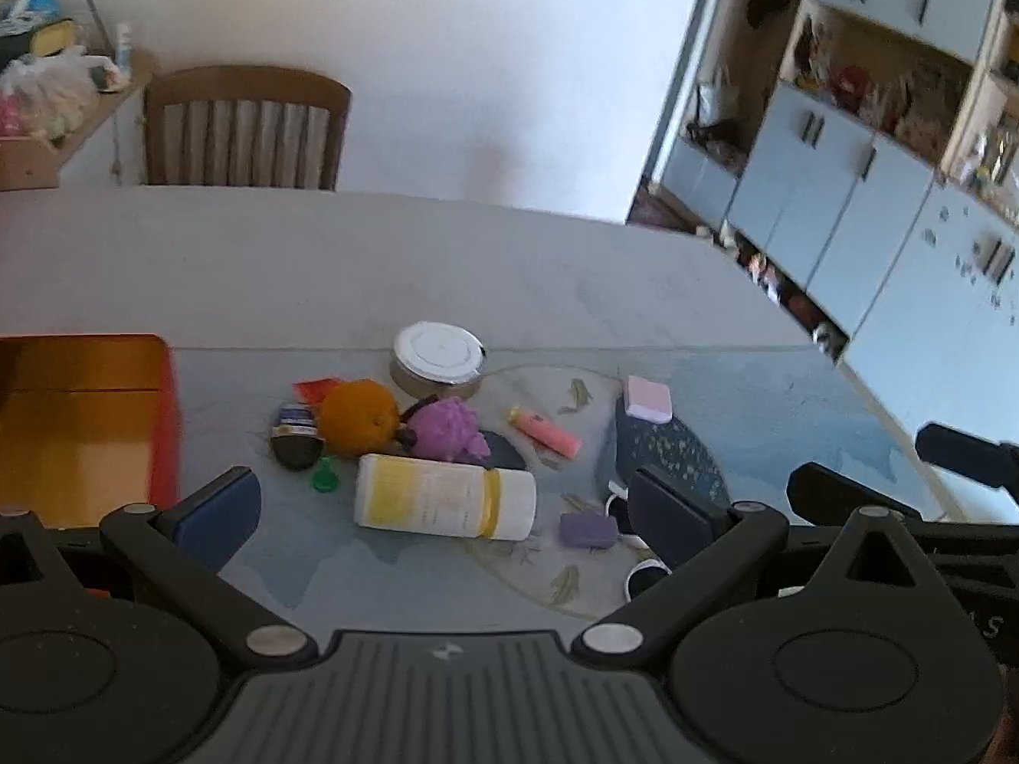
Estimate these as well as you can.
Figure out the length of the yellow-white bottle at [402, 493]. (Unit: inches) About 4.3 in
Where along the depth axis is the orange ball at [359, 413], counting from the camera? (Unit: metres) About 0.363 m
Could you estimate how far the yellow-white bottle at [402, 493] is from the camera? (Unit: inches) About 12.7 in
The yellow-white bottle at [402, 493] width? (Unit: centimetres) About 4.4 cm
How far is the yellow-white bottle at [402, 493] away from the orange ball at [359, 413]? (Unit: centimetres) About 6.5 cm
